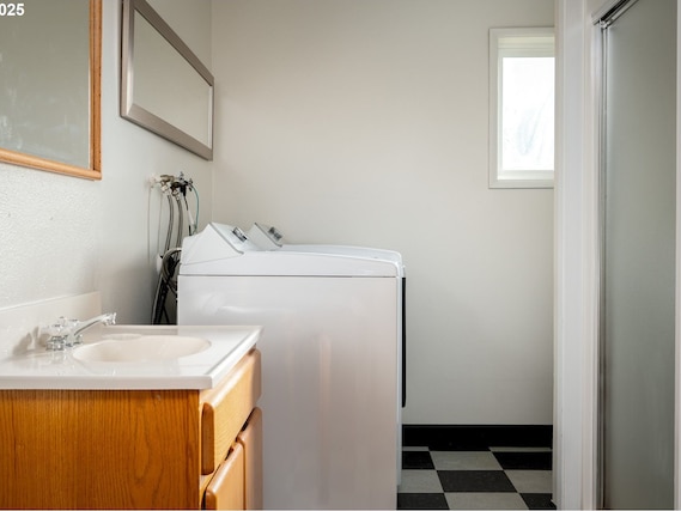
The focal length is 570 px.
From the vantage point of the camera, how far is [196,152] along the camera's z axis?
110 inches

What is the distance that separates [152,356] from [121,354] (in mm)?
80

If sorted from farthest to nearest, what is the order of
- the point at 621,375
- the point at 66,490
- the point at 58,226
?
the point at 621,375
the point at 58,226
the point at 66,490

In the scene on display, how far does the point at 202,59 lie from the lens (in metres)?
2.97

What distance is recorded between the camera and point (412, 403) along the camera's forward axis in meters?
3.12

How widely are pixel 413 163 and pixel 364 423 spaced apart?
1510 millimetres

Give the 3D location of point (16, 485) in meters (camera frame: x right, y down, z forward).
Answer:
(-0.61, 0.43, 1.09)

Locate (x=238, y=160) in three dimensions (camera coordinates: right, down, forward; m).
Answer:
(-0.55, -0.51, 3.13)

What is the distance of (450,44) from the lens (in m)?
3.07

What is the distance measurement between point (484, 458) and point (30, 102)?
2.54 meters

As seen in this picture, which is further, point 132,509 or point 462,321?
point 462,321

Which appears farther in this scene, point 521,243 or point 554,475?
point 521,243

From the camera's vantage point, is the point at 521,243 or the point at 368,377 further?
the point at 521,243

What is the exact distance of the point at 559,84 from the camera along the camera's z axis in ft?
7.66

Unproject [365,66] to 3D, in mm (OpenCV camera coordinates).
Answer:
(136, -1020, 3092)

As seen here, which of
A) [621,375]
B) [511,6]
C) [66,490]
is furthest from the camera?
[511,6]

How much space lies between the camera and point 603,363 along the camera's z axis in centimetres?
214

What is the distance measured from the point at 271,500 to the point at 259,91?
2.05m

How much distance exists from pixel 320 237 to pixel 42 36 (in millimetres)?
1791

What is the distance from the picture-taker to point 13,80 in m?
1.41

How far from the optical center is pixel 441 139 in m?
3.09

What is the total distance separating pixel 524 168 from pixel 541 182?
0.48 ft

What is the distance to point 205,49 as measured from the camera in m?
3.01
